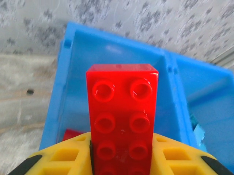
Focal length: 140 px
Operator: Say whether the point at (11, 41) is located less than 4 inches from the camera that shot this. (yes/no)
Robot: No
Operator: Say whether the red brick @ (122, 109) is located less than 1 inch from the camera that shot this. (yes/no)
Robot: No
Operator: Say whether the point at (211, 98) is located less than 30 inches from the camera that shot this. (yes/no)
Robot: Yes
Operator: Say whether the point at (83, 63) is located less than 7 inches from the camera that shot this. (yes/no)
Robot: No
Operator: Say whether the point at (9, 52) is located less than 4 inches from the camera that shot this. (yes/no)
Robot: No
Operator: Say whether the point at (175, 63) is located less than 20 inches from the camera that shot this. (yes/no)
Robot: Yes
